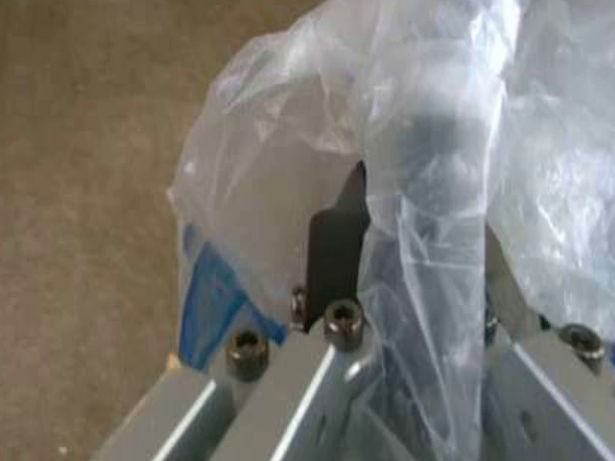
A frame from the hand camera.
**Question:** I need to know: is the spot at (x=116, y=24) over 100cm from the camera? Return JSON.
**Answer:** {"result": false}

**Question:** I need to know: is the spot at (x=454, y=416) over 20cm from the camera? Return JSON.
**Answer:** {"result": false}

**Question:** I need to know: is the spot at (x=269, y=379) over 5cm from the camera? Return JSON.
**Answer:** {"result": true}

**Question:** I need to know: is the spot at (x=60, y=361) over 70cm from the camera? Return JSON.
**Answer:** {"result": false}

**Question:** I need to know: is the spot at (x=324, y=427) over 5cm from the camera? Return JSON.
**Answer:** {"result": true}

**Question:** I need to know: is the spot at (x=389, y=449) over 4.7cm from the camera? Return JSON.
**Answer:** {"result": true}

